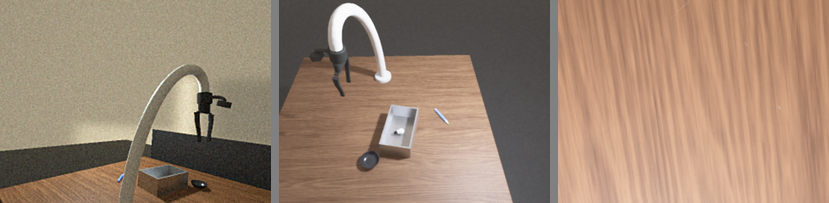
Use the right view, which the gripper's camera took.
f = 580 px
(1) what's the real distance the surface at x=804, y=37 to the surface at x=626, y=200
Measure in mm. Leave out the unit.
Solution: 167
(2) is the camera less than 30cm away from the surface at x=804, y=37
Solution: no
